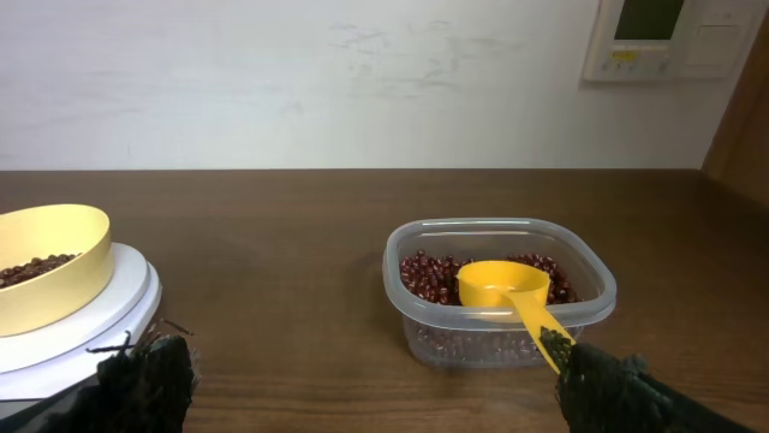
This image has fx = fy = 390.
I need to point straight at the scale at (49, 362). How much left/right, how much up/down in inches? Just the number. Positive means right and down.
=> [-9.0, 5.1]
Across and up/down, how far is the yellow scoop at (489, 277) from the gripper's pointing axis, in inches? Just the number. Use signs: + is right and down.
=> [3.4, 4.1]
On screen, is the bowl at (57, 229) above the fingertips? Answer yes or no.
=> yes
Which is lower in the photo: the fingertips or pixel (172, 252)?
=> the fingertips
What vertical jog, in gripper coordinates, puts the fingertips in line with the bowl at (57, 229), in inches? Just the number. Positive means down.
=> 3.0
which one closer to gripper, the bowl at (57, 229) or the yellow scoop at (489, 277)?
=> yellow scoop
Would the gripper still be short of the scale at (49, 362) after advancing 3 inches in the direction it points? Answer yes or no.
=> yes
